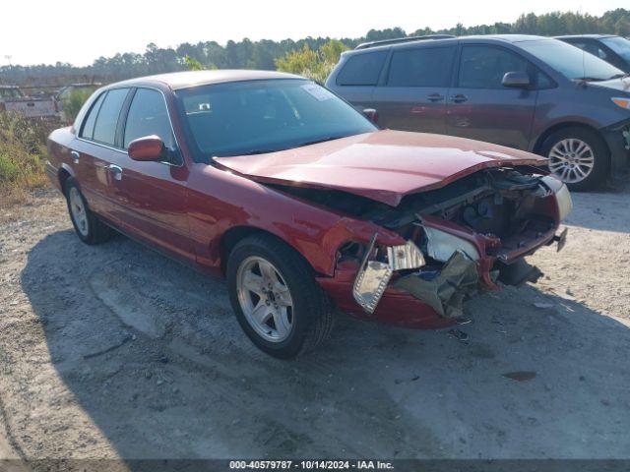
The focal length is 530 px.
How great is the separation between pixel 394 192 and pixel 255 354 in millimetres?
1513

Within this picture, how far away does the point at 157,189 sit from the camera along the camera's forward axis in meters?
3.83

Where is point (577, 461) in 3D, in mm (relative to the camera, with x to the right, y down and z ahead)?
(1179, 1015, 2375)

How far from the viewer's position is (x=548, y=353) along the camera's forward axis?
3189 mm

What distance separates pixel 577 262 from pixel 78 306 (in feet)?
13.6

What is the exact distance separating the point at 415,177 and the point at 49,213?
6.02 meters

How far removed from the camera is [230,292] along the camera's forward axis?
3.43 meters

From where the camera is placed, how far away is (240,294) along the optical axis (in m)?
3.38

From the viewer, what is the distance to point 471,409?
2754 mm

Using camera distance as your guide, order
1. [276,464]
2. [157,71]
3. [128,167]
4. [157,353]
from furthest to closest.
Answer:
[157,71], [128,167], [157,353], [276,464]

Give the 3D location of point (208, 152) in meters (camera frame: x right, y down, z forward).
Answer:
(-0.73, -0.57, 3.61)

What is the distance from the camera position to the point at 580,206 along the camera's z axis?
227 inches

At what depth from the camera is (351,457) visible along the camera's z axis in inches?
98.9

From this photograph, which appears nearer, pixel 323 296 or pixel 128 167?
pixel 323 296

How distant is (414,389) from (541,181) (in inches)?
62.5

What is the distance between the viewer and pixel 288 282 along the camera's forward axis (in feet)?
9.61

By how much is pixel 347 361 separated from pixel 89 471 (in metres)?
1.52

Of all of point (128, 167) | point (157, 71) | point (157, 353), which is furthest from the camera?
point (157, 71)

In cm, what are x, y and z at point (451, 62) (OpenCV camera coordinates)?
(180, -229, 698)

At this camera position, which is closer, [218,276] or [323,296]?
[323,296]

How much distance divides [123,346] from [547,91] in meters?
5.36

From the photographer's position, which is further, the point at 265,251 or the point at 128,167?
the point at 128,167

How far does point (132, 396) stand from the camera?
3082 millimetres
